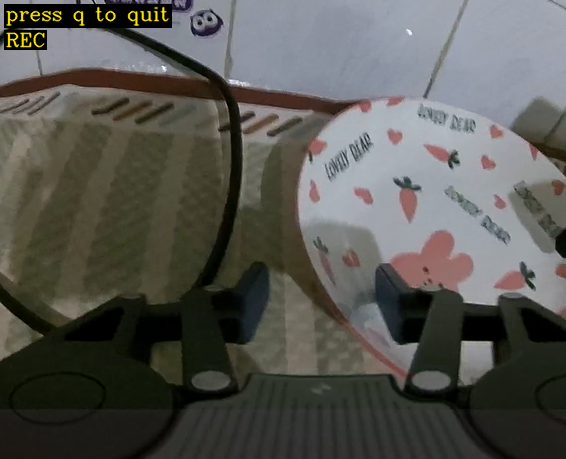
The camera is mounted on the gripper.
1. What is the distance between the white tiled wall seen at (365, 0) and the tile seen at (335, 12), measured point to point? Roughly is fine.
About 2 centimeters
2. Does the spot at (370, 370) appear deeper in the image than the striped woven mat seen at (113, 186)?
No
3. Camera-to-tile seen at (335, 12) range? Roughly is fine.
About 21 centimeters
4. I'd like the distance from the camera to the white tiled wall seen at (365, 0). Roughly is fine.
About 20 centimeters
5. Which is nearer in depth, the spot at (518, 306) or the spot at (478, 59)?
The spot at (518, 306)
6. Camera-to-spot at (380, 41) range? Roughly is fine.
About 23 centimeters
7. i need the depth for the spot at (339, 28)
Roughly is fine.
About 22 centimeters
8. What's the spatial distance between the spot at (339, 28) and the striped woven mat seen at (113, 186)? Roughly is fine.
About 17 centimeters
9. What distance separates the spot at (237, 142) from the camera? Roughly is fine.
About 20 centimeters
